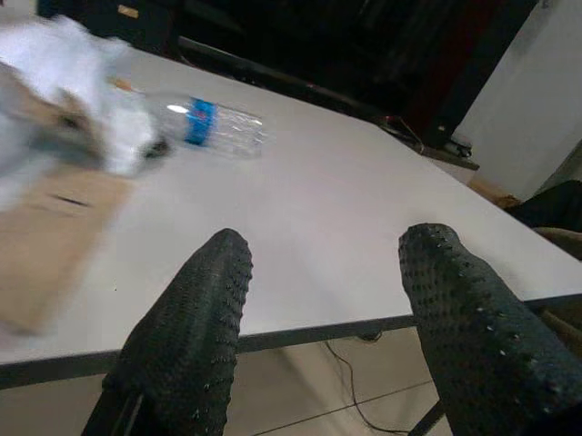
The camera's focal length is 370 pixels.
(1) distance from camera to the surface at <40, 270>? Use cm.
Solution: Estimated at 19.4 cm.
(2) distance from camera to the bottle at <214, 126>? Use cm.
Solution: Estimated at 41.8 cm.
(3) distance from camera to the surface at <259, 169>? Use cm.
Solution: Estimated at 43.9 cm.
(4) distance from camera to the surface at <21, 37>? Use cm.
Solution: Estimated at 25.0 cm.
(5) distance from camera to the surface at <104, 221>? Use cm.
Solution: Estimated at 24.6 cm.
(6) distance from camera to the surface at <35, 314>? Use cm.
Solution: Estimated at 17.4 cm.
(7) Going by depth from the camera, is the surface at <406, 278> the nearer one relative to the surface at <94, 150>? (yes/no)
Solution: Yes
